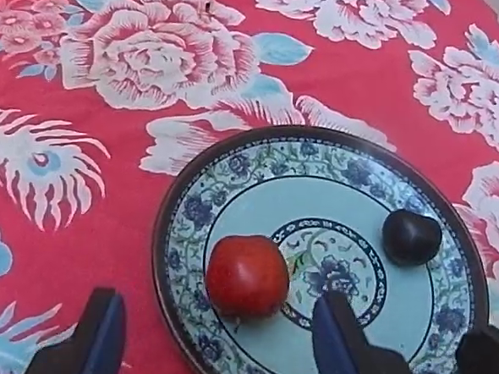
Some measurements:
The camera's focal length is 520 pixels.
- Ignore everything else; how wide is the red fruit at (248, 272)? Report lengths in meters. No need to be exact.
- That'd be about 0.03 meters.
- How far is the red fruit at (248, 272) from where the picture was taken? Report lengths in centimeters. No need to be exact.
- The depth is 18 centimeters.
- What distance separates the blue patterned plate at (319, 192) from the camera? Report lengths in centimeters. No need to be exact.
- Depth: 24 centimeters.
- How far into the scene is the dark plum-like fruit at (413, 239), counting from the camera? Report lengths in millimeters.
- Close to 210 millimeters.
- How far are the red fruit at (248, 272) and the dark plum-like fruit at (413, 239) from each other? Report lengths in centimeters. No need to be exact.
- ~8 centimeters
